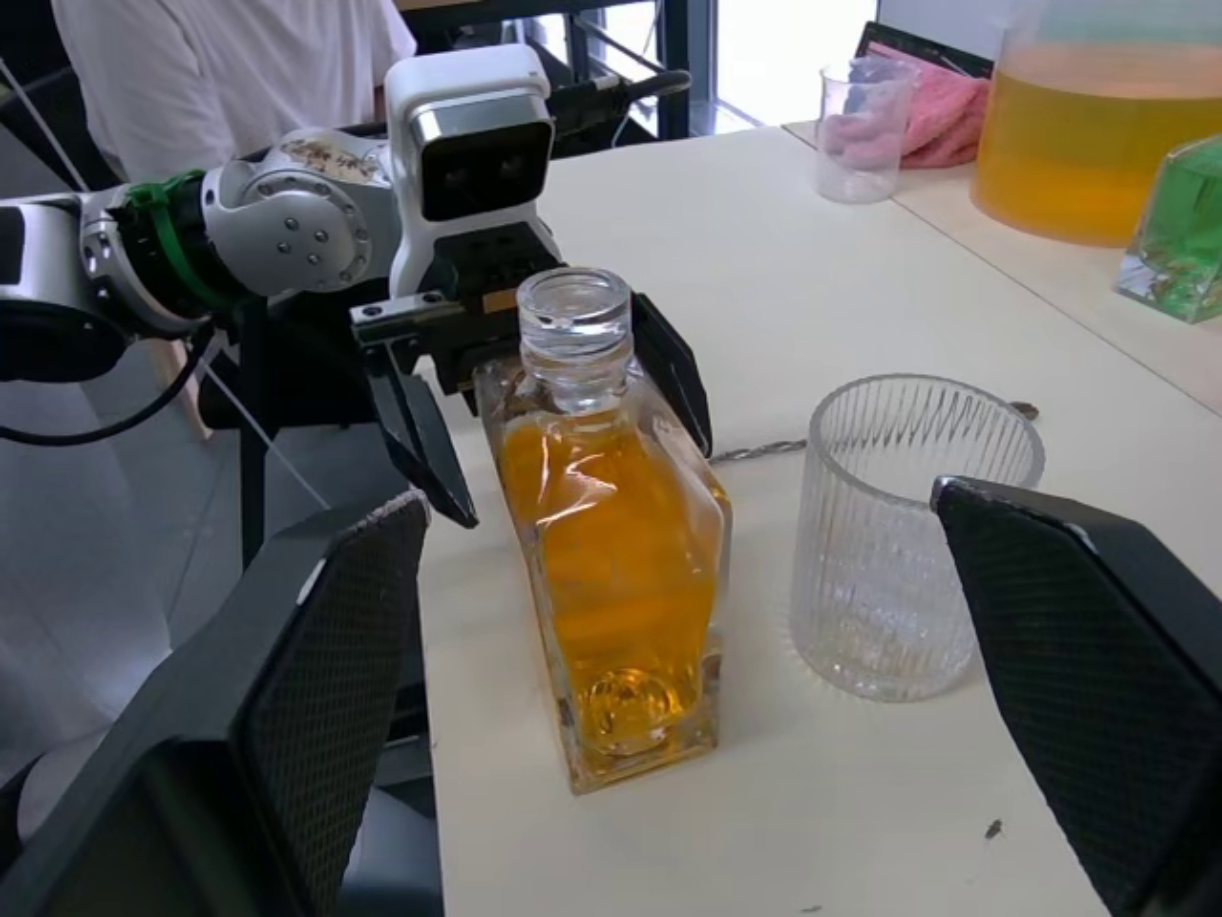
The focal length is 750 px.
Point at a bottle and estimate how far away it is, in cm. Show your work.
Location: (617, 501)
Opposite edges: (521, 543), (721, 494)
Size in the image = √((721 - 521)² + (543 - 494)²) = 206 px
Real size ≈ 5.1 cm
Depth = focal length · real size / size in the image = 750 · 5.1 / 206 = 18.6 cm
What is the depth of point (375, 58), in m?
1.02
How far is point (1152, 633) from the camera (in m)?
0.06
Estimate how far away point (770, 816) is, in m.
0.23
